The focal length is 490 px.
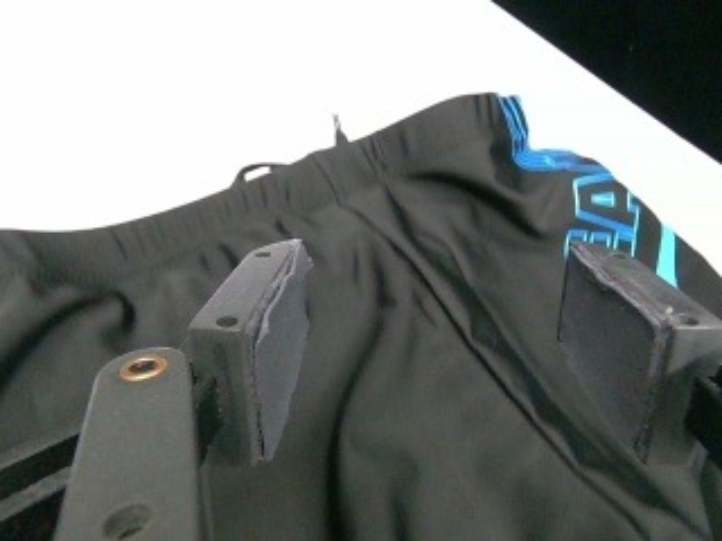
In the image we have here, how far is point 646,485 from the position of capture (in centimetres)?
20.8

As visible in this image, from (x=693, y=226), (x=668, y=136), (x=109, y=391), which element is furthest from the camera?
(x=668, y=136)

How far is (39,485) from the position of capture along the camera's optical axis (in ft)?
0.22

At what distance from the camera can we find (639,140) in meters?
0.38

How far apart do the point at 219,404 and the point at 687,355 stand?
0.227 ft

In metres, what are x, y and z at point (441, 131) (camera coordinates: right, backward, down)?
(0.053, -0.320, -0.092)

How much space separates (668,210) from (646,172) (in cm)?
3.9

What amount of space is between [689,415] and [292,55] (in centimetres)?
35.1

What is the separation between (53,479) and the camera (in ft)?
0.22

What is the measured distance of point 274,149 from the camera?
29.9cm

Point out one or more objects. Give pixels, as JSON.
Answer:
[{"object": "fabric", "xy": [432, 406]}]

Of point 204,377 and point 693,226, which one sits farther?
point 693,226

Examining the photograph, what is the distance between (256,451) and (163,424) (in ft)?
0.07

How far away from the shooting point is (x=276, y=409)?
0.09 meters

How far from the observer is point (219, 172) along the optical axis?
0.28 metres

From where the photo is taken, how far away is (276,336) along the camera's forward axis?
0.279 feet

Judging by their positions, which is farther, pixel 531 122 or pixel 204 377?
pixel 531 122

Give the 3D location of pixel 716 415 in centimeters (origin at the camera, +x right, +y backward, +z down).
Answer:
(4.8, -6.2, 2.0)
